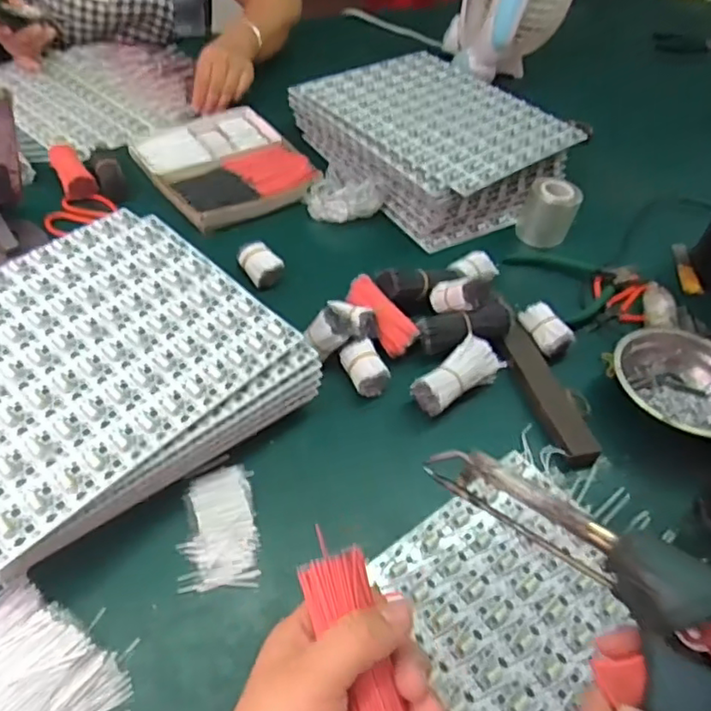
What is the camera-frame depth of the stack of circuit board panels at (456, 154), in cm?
81.6
